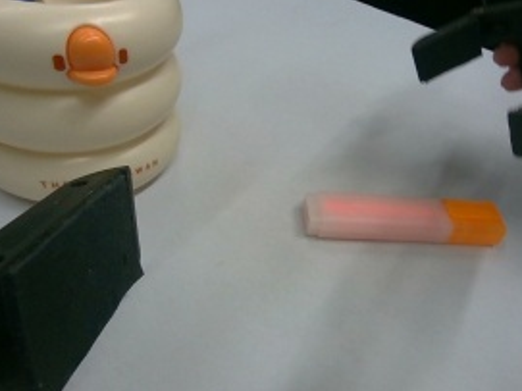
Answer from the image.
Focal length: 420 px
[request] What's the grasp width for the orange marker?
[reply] 0.024m
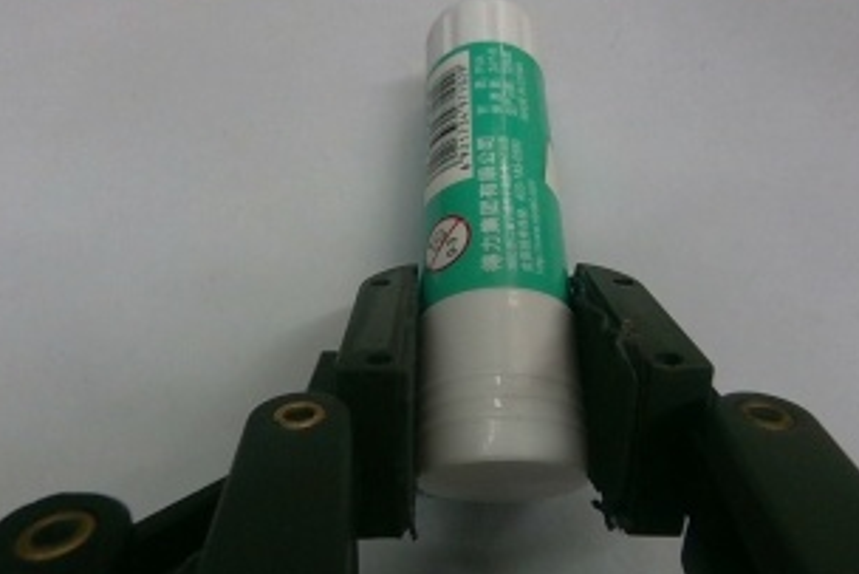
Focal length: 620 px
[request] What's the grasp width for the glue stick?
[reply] 0.019m
